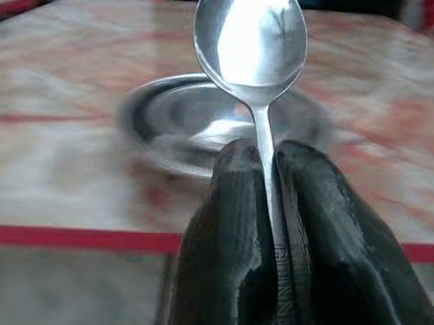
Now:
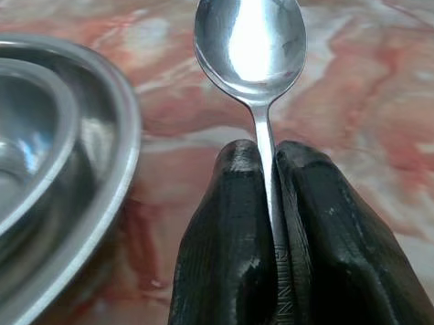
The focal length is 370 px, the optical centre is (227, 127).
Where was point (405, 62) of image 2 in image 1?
[433, 110]
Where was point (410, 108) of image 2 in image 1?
out of view
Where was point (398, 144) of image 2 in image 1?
out of view
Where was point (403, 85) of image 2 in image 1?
out of view
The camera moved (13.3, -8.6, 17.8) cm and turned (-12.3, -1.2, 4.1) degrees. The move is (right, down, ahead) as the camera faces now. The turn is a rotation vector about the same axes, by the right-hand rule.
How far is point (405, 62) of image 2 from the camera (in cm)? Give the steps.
Match in image 1: (433, 110)
Lens distortion: small
With the camera's turn undone = (433, 110) rotated by (12.3, 1.2, -4.1) degrees = (447, 12)
Disparity in y = 12 - 62 = -50 px
Pixels from centre = 12 - 127 = -115 px
Depth = (focal length * move down - pixels from centre * move ahead) / disparity = (370 * (-8.6) - (-115) * 17.8) / (-50) = (-3182 - (-2047)) / (-50) = -1135 / (-50) = 22.7 cm
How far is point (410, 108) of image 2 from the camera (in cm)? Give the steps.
Match in image 1: out of view, so can't triangulate
Depth ~ 19.2 cm
